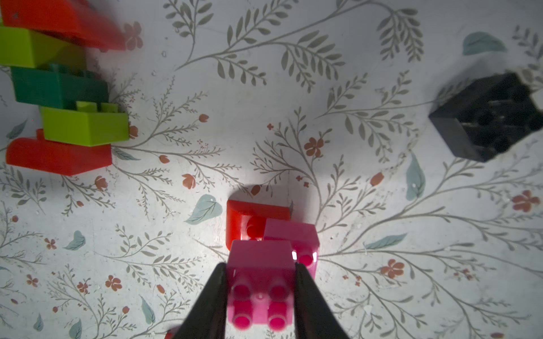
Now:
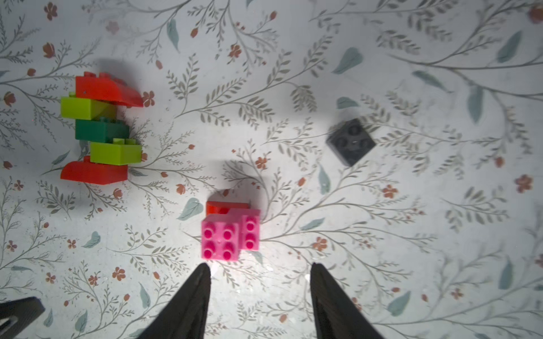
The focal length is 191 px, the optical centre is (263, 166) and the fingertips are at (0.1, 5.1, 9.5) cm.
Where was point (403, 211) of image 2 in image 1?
[539, 232]
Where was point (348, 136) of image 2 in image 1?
[492, 106]
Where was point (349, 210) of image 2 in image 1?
[448, 225]
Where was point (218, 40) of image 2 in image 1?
out of view
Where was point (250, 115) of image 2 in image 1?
[302, 66]
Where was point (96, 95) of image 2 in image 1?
[35, 22]
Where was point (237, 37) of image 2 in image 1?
out of view
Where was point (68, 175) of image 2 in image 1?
[15, 159]
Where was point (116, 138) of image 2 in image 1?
[81, 102]
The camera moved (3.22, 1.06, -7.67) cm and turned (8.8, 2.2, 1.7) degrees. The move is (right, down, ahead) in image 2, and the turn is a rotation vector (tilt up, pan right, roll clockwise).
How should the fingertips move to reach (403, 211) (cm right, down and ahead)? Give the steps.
Same point in image 1: (539, 232)
Lens distortion: small
Without the rotation = (539, 232) rotated by (-8.8, -2.2, -1.7) degrees = (536, 254)
Parallax in x = 536 − 403 = 133 px
Pixels from centre = 536 − 263 = 273 px
Depth = (focal length × move right − pixels from centre × move ahead) / parallax = (191 × 3.22 − 273 × (-7.67)) / 133 = (615.02 − (-2093.91)) / 133 = 2708.93 / 133 = 20.4 cm
Right of the camera ≈ 15.1 cm
Down from the camera ≈ 4.5 cm
Offset = (right, down, depth) − fingertips = (15.1, 4.5, 20.4) − (0.1, 5.1, 9.5) = (15.0, -0.6, 10.9) cm
Would the fingertips close on that exact spot? no
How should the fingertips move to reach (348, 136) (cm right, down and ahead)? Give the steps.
Same point in image 1: (492, 106)
Lens distortion: small
Without the rotation = (492, 106) rotated by (-8.8, -2.2, -1.7) degrees = (466, 133)
Parallax in x = 466 − 348 = 118 px
Pixels from centre = 466 − 263 = 203 px
Depth = (focal length × move right − pixels from centre × move ahead) / parallax = (191 × 3.22 − 203 × (-7.67)) / 118 = (615.02 − (-1557.01)) / 118 = 2172.03 / 118 = 18.4 cm
Right of the camera ≈ 8.3 cm
Down from the camera ≈ -2.7 cm
Offset = (right, down, depth) − fingertips = (8.3, -2.7, 18.4) − (0.1, 5.1, 9.5) = (8.2, -7.8, 8.9) cm
Would the fingertips close on that exact spot? no
